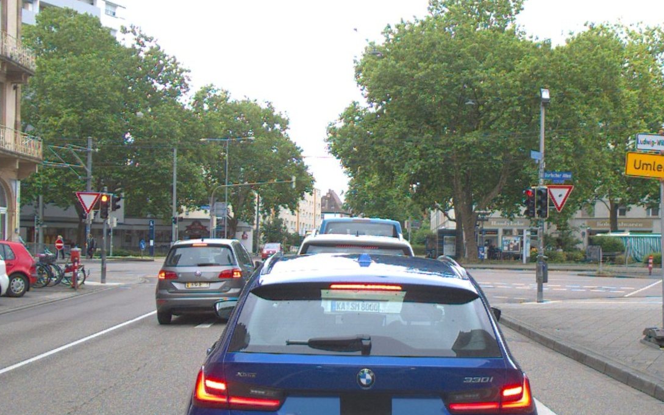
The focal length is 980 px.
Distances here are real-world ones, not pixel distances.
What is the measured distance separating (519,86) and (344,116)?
13.9m

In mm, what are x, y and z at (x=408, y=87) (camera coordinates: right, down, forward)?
(5441, -8065, 69432)

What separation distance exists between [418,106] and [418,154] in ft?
12.6

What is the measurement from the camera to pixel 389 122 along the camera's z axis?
72331 millimetres

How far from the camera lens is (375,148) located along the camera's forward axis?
232 feet

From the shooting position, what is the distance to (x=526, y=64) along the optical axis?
69637mm

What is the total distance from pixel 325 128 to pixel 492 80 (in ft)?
46.4

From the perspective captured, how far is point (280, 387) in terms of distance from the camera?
14.0 feet

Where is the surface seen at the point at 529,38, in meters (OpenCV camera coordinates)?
(15.26, -12.42, 75.90)

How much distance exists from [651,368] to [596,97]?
59884 millimetres

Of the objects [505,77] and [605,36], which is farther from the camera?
[605,36]

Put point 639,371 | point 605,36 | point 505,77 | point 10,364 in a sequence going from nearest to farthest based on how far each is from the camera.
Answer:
point 639,371
point 10,364
point 505,77
point 605,36

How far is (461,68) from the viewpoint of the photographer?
69.9 meters

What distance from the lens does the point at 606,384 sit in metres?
11.2

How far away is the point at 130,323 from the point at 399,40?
191ft

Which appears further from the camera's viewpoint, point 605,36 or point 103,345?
point 605,36

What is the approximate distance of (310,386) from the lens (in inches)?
168

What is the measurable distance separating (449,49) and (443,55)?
645 millimetres

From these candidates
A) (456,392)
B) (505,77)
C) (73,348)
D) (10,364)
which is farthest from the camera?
(505,77)

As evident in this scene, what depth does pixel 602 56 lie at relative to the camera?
69524 millimetres

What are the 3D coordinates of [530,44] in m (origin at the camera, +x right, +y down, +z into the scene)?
(13.77, -10.77, 67.97)

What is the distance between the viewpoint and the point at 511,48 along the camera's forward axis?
70.5 meters

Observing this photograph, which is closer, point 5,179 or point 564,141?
point 5,179
